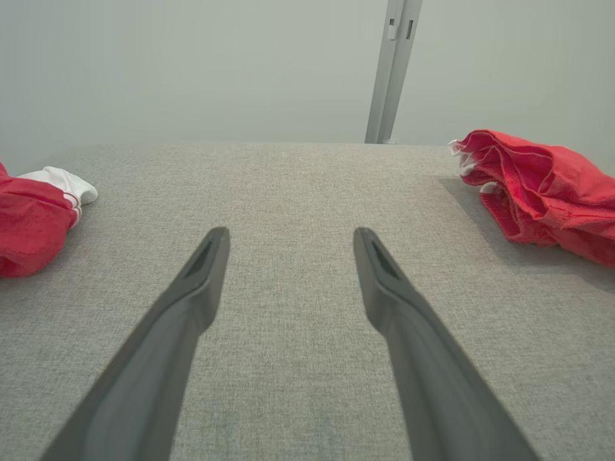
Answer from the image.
[INFO] 3D dist the point at <439, 282> to the point at <50, 301> (inches): 10.9
[INFO] range offset the point at <489, 100> behind the point at <462, 382> (inches): 27.0
[INFO] the point at <607, 259> depth value (inches): 10.0
[INFO] camera range to the point at <439, 282> (inches): 9.3
